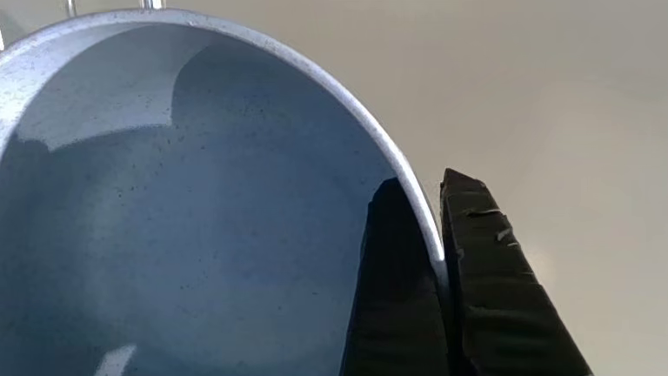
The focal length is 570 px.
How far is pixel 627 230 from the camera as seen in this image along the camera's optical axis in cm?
23.9

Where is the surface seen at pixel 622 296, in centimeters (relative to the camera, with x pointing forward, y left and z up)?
(24.9, -13.4, -5.0)

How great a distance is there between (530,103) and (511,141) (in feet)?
0.062

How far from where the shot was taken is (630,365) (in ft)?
0.842

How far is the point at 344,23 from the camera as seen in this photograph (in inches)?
10.60

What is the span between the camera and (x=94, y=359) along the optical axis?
13.8cm

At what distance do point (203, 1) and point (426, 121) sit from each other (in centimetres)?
13.1

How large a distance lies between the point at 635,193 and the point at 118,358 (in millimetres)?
208

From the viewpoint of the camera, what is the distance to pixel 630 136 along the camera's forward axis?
0.745 feet

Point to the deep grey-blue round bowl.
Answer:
(118, 265)

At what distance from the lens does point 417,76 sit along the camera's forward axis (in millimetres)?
262

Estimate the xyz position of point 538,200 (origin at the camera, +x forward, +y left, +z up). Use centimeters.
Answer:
(25.3, -9.4, -0.6)

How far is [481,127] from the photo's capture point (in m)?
0.255

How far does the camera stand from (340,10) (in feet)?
0.880
